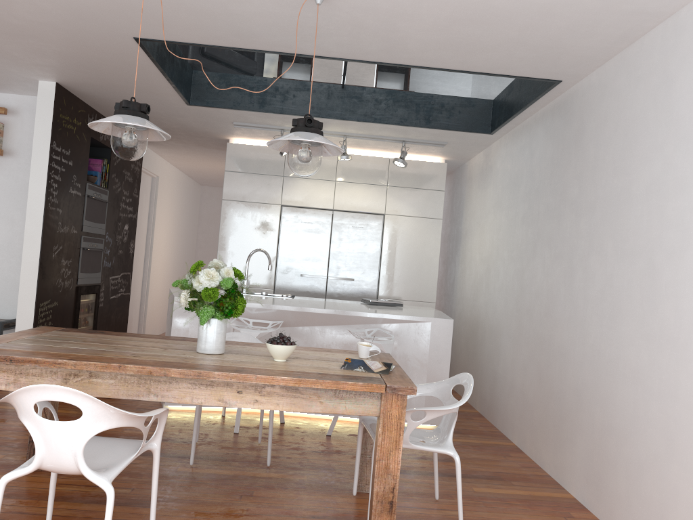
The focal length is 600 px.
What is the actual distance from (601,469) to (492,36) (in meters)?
2.37

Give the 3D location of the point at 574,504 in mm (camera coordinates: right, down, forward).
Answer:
(1259, 1345, 3309)

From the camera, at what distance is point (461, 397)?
6076mm

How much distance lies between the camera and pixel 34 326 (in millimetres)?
4862

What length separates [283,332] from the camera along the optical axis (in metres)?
4.64

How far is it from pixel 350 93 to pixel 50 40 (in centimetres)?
241

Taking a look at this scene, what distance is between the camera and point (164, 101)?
5.20m

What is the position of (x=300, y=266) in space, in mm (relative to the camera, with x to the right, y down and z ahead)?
(-494, 69, 6485)

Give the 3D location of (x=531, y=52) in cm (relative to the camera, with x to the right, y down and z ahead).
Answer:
(106, -119, 343)

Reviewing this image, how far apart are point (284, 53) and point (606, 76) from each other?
1.93m

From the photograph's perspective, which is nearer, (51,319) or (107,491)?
(107,491)

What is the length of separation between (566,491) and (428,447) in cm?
123

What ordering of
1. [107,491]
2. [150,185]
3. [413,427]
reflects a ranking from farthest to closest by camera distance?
[150,185] → [413,427] → [107,491]

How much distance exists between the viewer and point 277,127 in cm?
578

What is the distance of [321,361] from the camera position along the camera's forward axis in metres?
2.85

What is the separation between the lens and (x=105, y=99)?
5.33 m

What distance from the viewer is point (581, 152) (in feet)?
12.2

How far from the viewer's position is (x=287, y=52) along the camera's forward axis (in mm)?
3762

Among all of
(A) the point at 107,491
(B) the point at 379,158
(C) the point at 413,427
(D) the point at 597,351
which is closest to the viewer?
(A) the point at 107,491

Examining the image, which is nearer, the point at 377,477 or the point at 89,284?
the point at 377,477

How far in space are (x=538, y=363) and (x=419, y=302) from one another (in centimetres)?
247

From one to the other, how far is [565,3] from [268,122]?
3.37 metres

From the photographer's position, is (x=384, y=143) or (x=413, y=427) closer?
(x=413, y=427)
